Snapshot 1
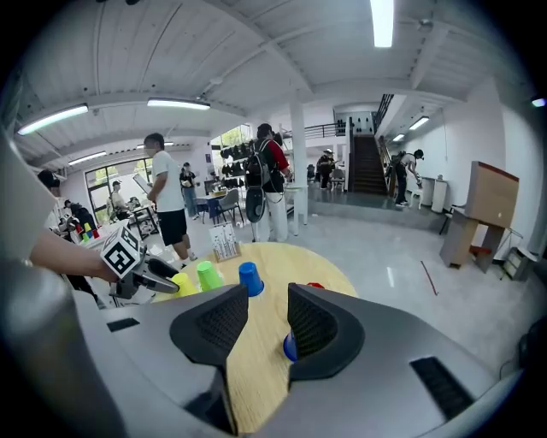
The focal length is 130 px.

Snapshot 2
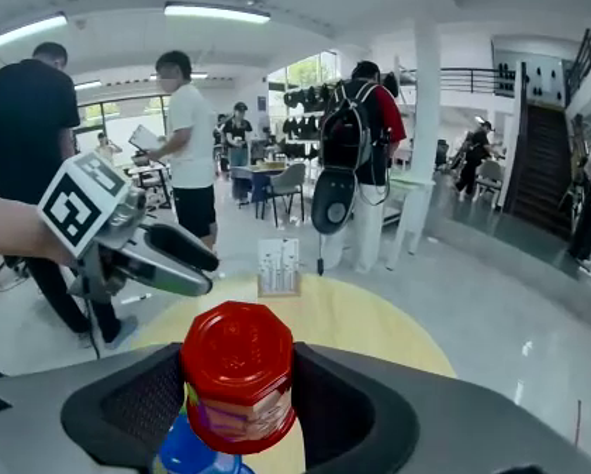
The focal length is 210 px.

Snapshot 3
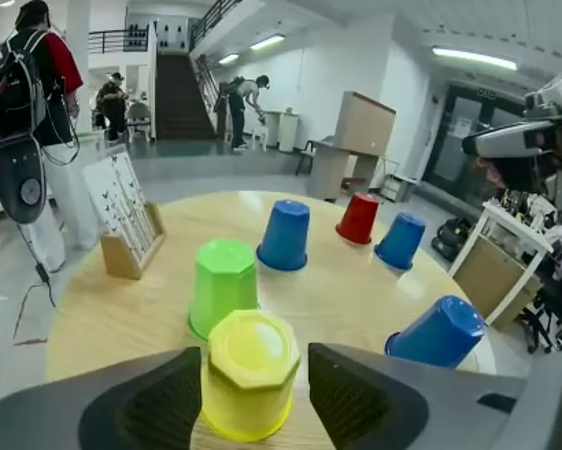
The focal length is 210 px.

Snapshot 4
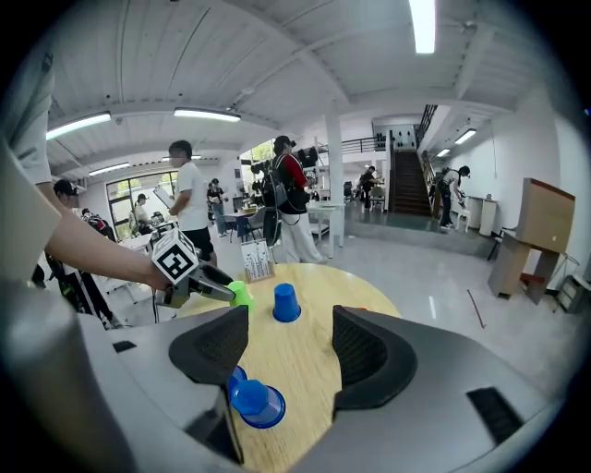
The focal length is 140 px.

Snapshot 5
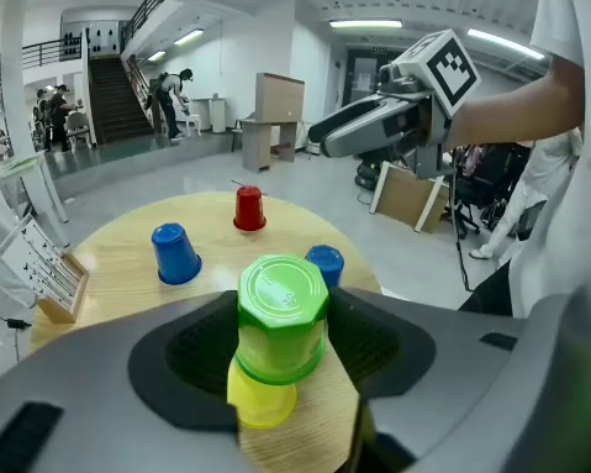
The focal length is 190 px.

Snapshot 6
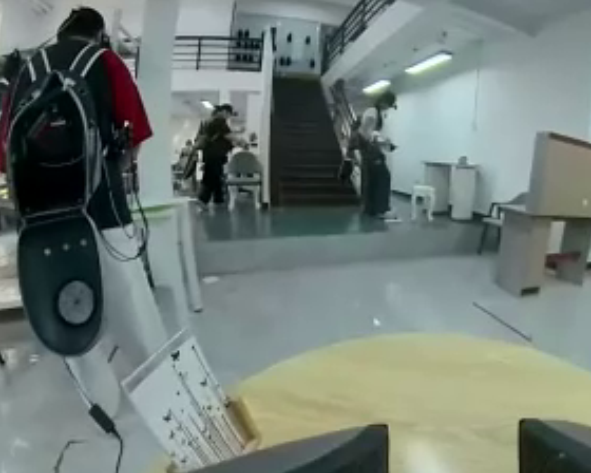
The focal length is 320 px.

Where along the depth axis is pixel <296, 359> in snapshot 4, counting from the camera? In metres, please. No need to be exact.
0.2

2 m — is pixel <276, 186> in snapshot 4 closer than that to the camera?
yes

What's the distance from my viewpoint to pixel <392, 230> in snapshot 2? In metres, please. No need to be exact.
2.7

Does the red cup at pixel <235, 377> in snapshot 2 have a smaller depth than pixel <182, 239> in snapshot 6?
yes

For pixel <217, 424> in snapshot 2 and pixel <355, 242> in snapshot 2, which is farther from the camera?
pixel <355, 242> in snapshot 2

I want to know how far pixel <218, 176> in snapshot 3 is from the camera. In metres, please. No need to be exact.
3.0

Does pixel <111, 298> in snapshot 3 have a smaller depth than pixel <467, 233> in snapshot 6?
yes

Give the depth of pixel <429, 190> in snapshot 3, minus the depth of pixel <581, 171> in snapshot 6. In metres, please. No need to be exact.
2.3

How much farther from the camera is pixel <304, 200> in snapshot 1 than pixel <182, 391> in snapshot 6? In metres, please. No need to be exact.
2.0

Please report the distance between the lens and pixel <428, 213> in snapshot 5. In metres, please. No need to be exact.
1.6

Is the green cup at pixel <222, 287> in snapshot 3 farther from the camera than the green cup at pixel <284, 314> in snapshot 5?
yes

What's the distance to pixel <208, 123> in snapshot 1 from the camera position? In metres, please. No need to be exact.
3.1

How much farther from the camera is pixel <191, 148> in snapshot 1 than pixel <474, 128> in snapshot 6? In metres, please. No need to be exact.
0.8

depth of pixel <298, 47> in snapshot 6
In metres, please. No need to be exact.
5.6

